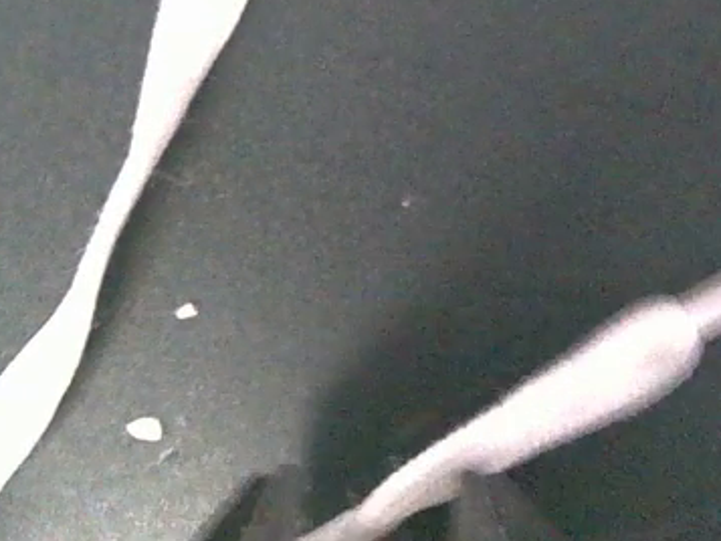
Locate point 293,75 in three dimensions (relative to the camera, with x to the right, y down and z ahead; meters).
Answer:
(-0.008, -0.024, 0.097)

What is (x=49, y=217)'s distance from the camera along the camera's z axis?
10.6 centimetres

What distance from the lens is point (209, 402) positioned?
0.105 m

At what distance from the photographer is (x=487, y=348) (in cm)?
9.6

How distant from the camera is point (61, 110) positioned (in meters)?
0.104

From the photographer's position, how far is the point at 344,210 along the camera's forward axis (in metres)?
0.098

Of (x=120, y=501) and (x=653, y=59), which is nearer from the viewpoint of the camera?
(x=653, y=59)

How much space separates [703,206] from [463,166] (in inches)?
1.08

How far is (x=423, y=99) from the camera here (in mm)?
94

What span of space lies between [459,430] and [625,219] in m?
0.032

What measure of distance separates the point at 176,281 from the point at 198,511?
0.031 metres

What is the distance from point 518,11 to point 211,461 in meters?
0.069

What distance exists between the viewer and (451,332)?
97mm

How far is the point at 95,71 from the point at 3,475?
58mm

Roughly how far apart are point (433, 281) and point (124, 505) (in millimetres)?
53

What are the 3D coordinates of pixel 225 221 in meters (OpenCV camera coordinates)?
(-0.017, -0.006, 0.101)

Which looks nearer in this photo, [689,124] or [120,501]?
[689,124]

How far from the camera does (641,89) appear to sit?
89 millimetres

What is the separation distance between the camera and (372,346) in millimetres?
99

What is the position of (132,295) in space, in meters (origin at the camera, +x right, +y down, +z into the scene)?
(-0.030, 0.003, 0.105)
